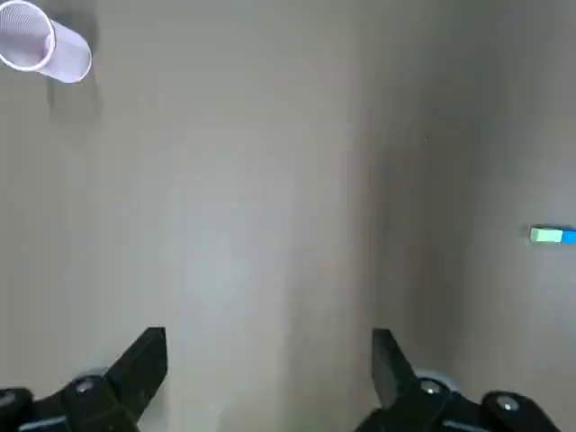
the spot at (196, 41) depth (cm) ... 57.1
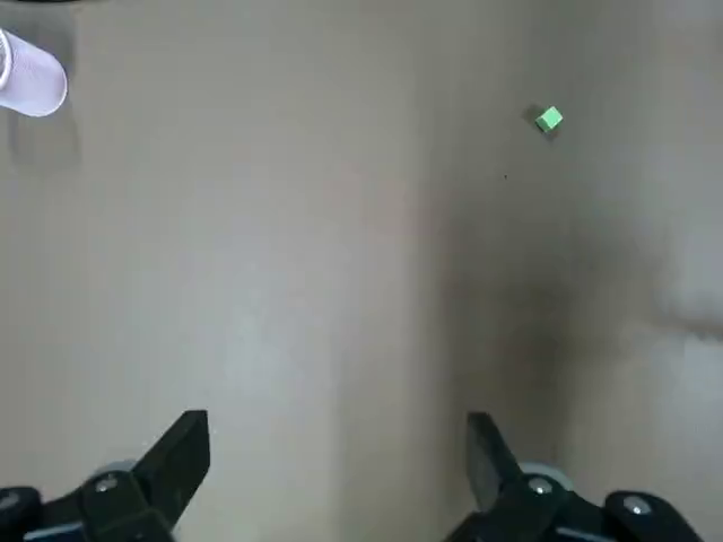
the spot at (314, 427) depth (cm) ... 60.8
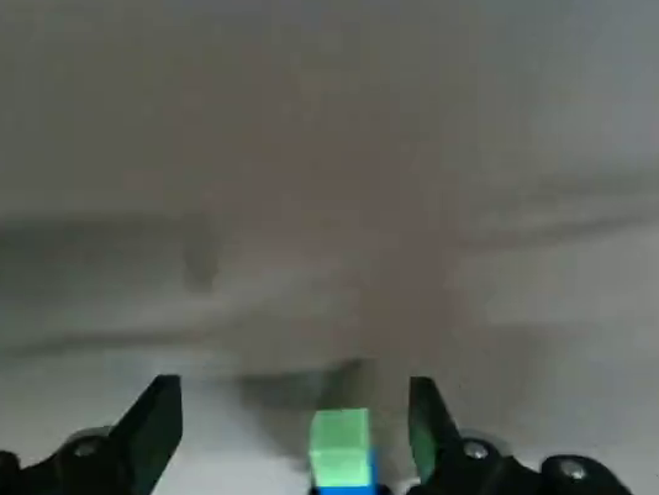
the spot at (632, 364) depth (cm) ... 16.6
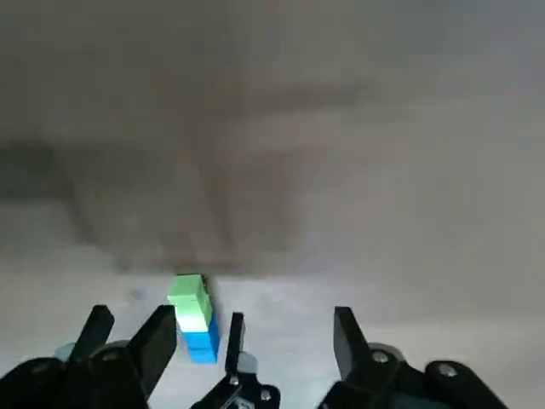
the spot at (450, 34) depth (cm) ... 14.4
